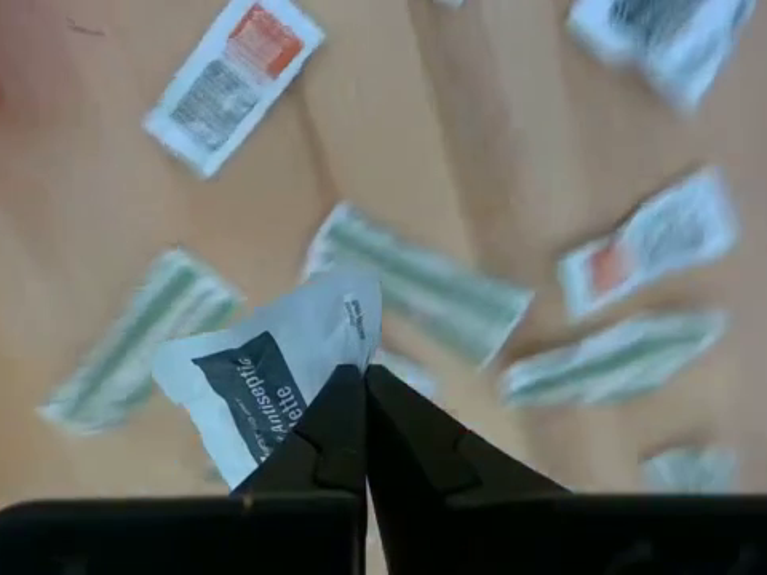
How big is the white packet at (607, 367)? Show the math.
Physical size ≈ 9.2 cm
Edge pixels: (510, 404), (725, 323)
Size in the image = sqrt((725 - 510)^2 + (404 - 323)^2) = 230 px
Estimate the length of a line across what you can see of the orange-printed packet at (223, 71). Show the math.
Physical size ≈ 3.0 cm
Edge pixels: (195, 48), (269, 108)
Size in the image = sqrt((269 - 195)^2 + (108 - 48)^2) = 95 px
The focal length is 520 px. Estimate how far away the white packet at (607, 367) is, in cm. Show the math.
Distance from the camera = focal length * physical size / size in the image = 520 * 9.2 / 230 = 20.8 cm
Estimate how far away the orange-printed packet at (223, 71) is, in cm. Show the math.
Distance from the camera = focal length * physical size / size in the image = 520 * 3.0 / 95 = 16.4 cm
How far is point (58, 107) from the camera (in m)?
0.173
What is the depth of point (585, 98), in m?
0.177
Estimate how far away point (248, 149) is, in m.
0.180
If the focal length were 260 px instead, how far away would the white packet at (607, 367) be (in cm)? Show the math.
Distance from the camera = focal length * physical size / size in the image = 260 * 9.2 / 230 = 10.4 cm
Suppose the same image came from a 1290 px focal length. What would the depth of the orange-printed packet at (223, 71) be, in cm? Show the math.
Distance from the camera = focal length * physical size / size in the image = 1290 * 3.0 / 95 = 40.7 cm
